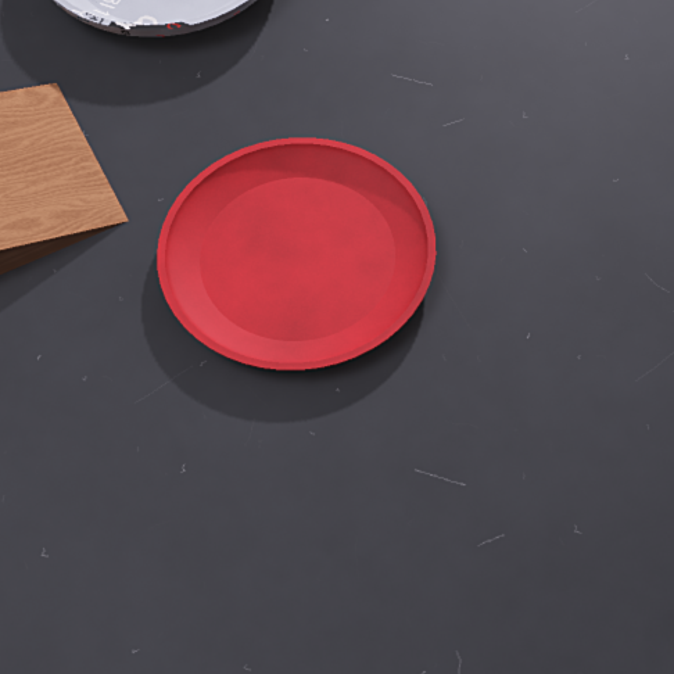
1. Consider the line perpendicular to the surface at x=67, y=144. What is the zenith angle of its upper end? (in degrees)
16 deg.
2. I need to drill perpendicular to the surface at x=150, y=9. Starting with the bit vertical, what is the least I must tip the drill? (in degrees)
0 deg.
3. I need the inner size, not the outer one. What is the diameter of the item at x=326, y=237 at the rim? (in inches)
5 in.
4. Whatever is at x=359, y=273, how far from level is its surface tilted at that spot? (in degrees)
0 deg.
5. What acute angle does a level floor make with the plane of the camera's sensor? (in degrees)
30 deg.
